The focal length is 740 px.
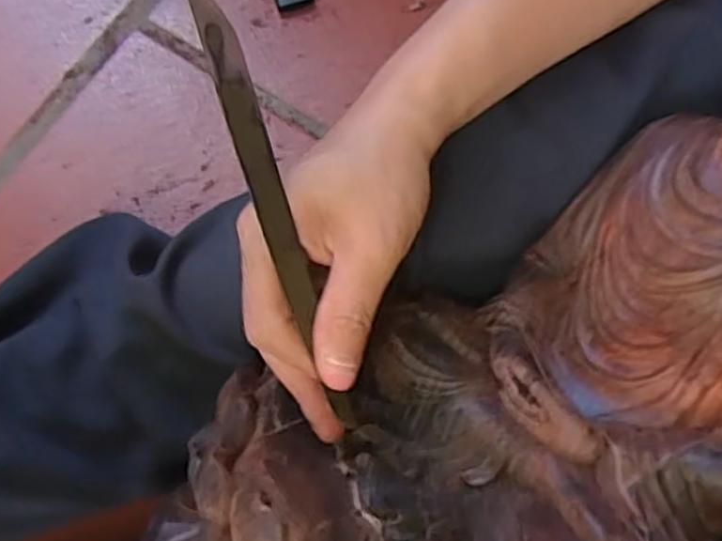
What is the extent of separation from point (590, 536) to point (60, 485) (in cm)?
29.0

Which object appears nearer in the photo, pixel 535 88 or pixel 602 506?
pixel 602 506

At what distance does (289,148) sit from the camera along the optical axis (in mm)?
559

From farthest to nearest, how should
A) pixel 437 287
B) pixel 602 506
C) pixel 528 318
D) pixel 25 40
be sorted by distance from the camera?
pixel 25 40 > pixel 437 287 > pixel 528 318 > pixel 602 506

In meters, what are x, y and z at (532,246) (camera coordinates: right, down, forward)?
(0.082, -0.011, 0.357)

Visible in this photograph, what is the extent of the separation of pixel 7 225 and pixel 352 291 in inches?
14.19

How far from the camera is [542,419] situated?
28.5 centimetres

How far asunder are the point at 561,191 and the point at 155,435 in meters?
0.241

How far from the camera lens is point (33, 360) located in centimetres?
41.3

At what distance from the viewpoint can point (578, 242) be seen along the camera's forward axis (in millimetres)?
344

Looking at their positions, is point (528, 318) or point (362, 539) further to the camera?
point (528, 318)

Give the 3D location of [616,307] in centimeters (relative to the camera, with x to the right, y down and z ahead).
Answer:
(10.2, 1.5, 30.2)

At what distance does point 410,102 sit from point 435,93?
0.036 feet

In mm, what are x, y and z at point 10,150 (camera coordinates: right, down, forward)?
(-262, -89, 549)

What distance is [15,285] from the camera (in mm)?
441

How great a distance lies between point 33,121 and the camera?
1.826 ft

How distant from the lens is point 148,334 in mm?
368

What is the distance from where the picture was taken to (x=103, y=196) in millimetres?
539

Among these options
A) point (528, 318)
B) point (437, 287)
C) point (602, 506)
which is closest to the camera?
point (602, 506)

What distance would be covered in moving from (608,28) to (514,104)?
52mm

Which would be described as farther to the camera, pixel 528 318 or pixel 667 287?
pixel 528 318

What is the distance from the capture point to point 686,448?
27.7cm

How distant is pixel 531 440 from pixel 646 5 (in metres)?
0.195
